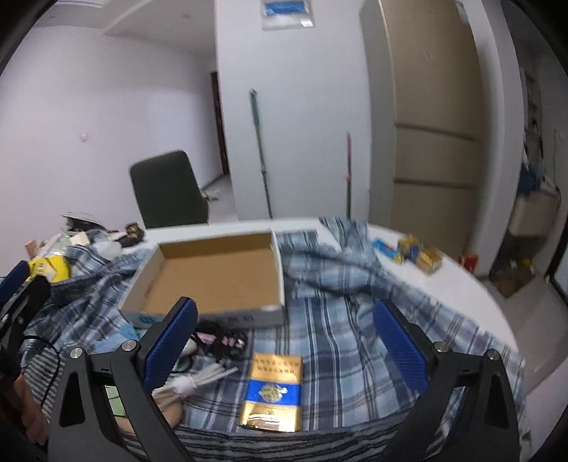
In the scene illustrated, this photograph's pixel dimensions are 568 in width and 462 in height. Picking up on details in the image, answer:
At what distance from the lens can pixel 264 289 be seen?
32.5 centimetres

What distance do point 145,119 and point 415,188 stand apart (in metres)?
2.71

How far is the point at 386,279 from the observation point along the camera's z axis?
0.856ft

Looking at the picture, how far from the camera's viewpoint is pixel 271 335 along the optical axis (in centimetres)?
25.3

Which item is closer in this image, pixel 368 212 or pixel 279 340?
pixel 279 340

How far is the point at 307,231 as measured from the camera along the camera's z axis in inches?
18.56

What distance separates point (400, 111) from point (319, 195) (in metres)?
0.83

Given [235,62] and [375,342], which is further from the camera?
[235,62]

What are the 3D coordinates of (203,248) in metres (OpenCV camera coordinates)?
(-0.154, 0.022, 0.402)

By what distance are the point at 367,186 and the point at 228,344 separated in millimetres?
1395

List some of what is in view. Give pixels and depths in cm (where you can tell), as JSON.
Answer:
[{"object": "white worktop", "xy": [472, 284]}, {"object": "black cable", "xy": [220, 338]}, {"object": "blue checked cloth", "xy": [341, 320], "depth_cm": 26.2}]

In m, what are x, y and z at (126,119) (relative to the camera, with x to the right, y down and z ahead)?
(-1.648, -1.232, 1.595)

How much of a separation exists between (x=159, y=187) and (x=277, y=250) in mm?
997

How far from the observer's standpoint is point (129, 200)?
1.85 m

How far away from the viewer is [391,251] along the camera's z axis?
1.230 ft

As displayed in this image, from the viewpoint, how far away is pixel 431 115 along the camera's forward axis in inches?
26.22

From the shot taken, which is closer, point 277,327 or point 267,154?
point 277,327

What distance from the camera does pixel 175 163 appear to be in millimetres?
1004
